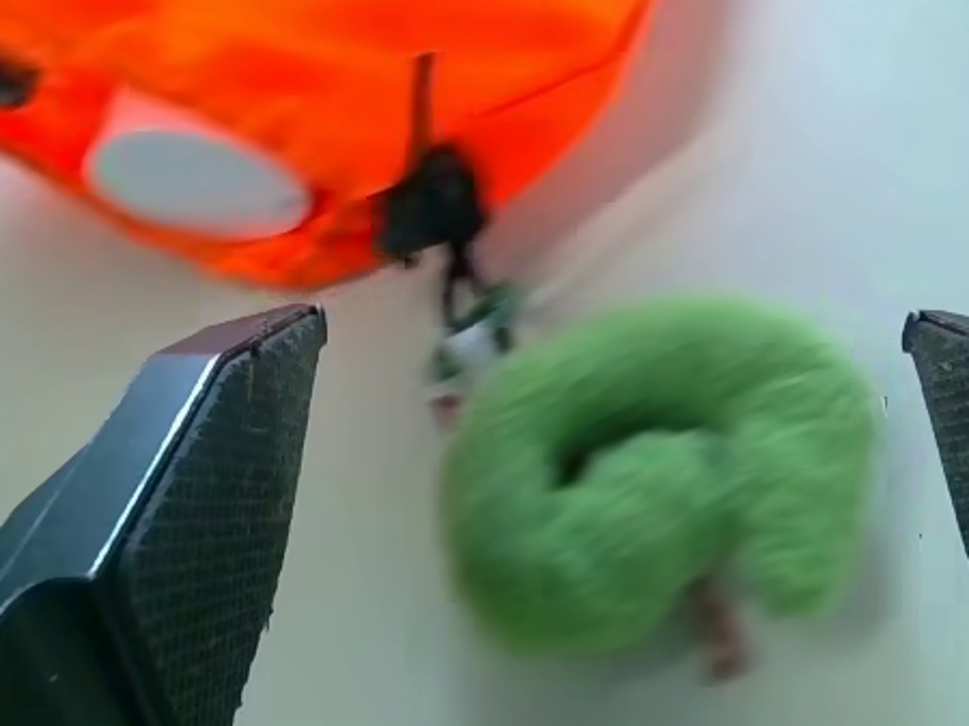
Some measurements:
Prompt: What width must the gripper clear to close on the green fuzzy ball?
Response: 4.6 cm.

Prompt: What's the biggest dimension of the green fuzzy ball?
Response: 6.7 cm.

Prompt: Guess how far the green fuzzy ball is from the lens.
Response: 12.9 cm.

